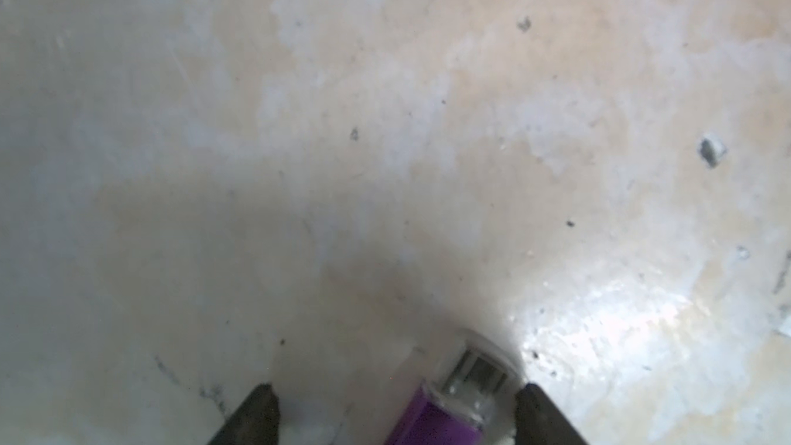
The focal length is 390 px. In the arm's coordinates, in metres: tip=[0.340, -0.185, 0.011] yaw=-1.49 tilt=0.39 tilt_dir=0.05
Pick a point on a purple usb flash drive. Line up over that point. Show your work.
Purple usb flash drive: pixel (435, 435)
Spot straight below the gripper: (411, 401)
Error right in the picture ≈ 0.006 m
Error up in the picture ≈ -0.001 m
Picture right, in the arm's axes = (cos(yaw), sin(yaw)) = (cos(-1.49), sin(-1.49)) = (0.081, -0.997)
Picture up, in the arm's axes = (-sin(yaw), cos(yaw)) = (0.997, 0.081)
Move = error right * picture right + error up * picture up = 0.006 * (0.081, -0.997) + (-0.001) * (0.997, 0.081) = (-0.001, -0.006) m
Target = tip + move = (0.340, -0.185) + (-0.001, -0.006) = (0.339, -0.191) m
Distance to move = sqrt((-0.001)^2 + (-0.006)^2) = 0.006 m
Already lined up (within 0.02 m)? 0.006 < 0.02, so yes
